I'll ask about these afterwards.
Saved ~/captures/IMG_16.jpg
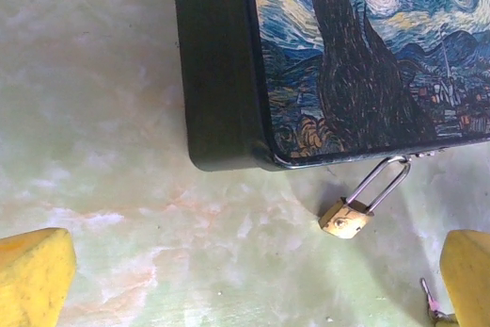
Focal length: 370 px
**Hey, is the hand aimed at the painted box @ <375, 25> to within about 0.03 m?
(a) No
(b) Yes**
a

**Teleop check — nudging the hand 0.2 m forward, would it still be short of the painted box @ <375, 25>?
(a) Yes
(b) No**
b

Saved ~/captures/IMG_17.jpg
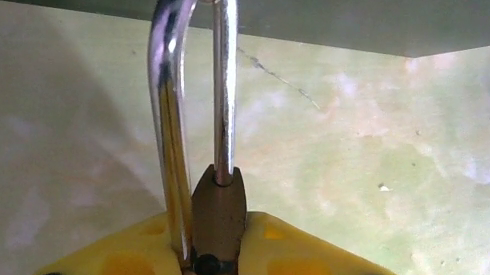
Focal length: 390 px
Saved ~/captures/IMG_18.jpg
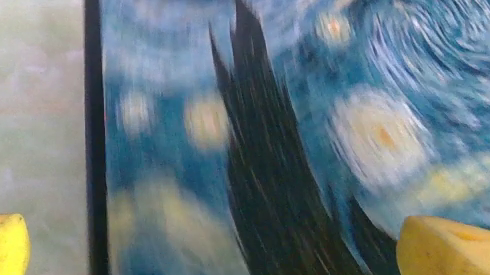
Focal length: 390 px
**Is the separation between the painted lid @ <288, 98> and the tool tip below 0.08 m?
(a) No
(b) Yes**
b

